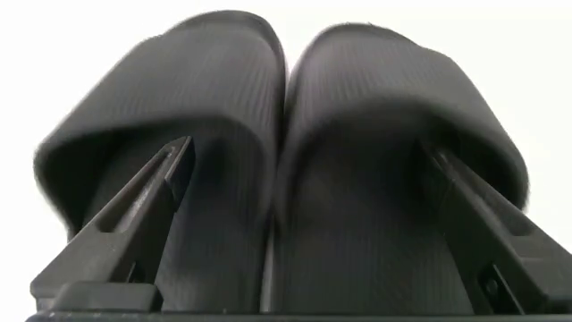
What is the distance between the camera and the spot at (74, 290)?
[A] 3.0 cm
[B] 11.4 cm
[C] 5.9 cm
C
10 cm — is the spot at (292, 31) closer than that to the camera?
[A] No
[B] Yes
A
How far would I have to move to get from the spot at (292, 31) to the spot at (74, 290) in a straight line?
[A] 31.2 cm
[B] 21.5 cm
B
